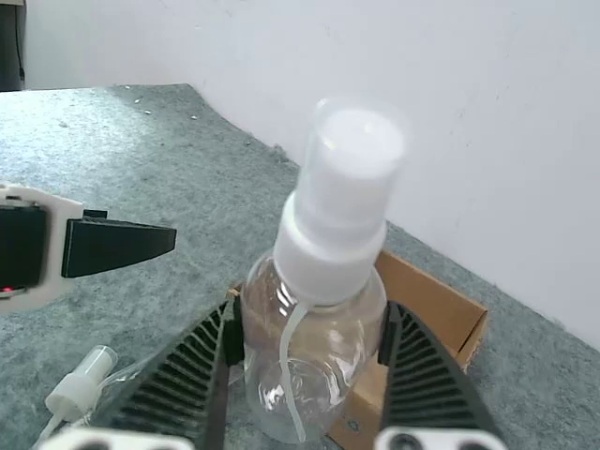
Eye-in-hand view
closer to camera: the point at 562,239 or the point at 500,379?
[A] the point at 500,379
[B] the point at 562,239
=> [A]
Which is closer to the camera if you compare the point at 158,97 and the point at 62,408?
[A] the point at 62,408
[B] the point at 158,97
=> [A]
Need depth of the point at 202,213 from the camera.
[A] 1.090m
[B] 0.239m
[C] 0.510m
=> [C]
Compute the depth of the point at 524,356 in camera coordinates.
[A] 0.226m
[B] 0.478m
[C] 2.137m
[D] 1.010m
=> [B]
0.27m: is the point at 550,316 farther than that from the camera?
[A] Yes
[B] No
=> [A]
In the actual world, the point at 550,316 is how far from the point at 62,408?
[A] 1.129m
[B] 0.376m
[C] 0.783m
[D] 0.543m
=> [D]
